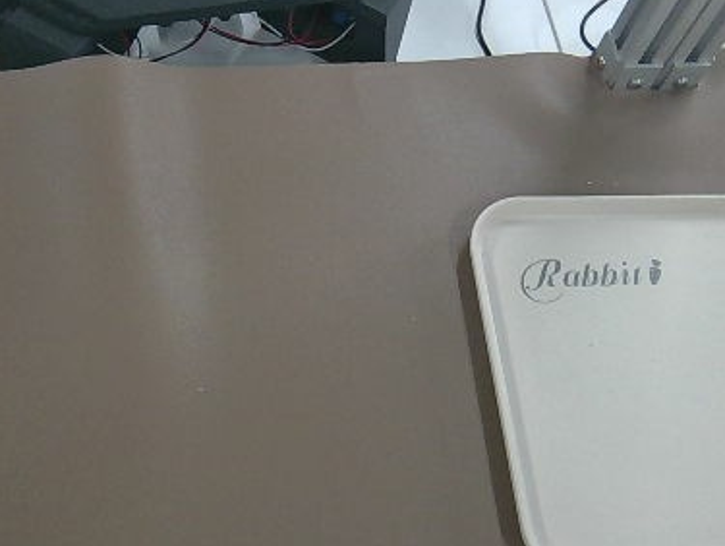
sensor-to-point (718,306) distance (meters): 0.526
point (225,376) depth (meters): 0.459
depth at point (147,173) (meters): 0.508
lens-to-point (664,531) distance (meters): 0.458
